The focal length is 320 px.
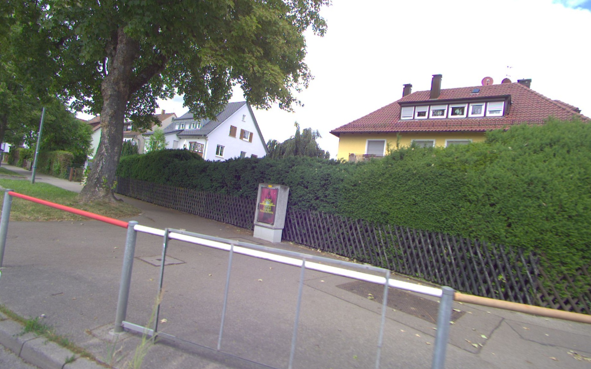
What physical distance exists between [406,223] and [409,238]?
32 centimetres

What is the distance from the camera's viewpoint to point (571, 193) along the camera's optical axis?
4798 millimetres

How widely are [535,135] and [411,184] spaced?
2255 mm

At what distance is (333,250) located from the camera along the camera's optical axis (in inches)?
296

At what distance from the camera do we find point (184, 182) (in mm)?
12664

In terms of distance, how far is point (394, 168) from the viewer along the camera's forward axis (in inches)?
264

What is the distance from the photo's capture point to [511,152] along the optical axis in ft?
18.2

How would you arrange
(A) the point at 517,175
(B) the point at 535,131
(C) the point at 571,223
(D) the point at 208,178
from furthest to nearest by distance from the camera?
(D) the point at 208,178, (B) the point at 535,131, (A) the point at 517,175, (C) the point at 571,223

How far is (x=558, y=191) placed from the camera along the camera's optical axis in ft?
15.9

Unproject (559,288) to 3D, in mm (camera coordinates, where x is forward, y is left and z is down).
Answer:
(4874, -4114, 1562)

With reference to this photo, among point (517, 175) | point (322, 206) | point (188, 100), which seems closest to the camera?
point (517, 175)

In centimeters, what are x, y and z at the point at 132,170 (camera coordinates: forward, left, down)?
(1601, 815, -67)

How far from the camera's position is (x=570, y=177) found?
486cm

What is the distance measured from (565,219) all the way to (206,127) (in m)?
37.8

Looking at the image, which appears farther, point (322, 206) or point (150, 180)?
point (150, 180)

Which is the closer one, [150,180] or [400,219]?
[400,219]

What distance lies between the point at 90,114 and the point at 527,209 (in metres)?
16.8

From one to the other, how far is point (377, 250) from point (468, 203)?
1.98 meters

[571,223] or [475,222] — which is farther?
[475,222]

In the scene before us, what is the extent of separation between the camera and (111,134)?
9.97 meters

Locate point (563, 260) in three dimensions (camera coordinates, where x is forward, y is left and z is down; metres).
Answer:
(4.82, -4.11, 1.12)

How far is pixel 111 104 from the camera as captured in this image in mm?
9984

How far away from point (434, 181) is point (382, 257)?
1.81 meters
